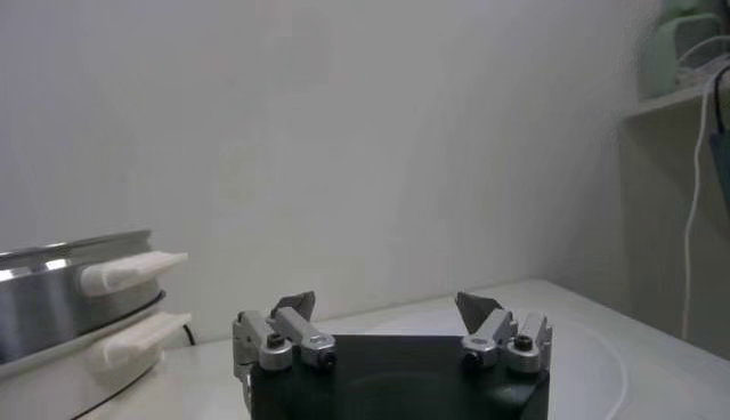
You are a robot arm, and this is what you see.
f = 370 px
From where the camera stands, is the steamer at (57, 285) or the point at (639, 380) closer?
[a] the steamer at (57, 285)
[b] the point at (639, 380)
[a]
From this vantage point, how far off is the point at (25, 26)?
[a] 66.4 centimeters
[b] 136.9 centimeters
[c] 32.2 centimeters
[a]
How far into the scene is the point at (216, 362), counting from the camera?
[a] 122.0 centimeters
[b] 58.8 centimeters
[b]
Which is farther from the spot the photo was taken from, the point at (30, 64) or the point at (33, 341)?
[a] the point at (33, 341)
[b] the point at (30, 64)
[b]
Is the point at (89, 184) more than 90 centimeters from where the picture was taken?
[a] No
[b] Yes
[a]
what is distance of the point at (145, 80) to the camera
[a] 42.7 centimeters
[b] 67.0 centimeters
[b]
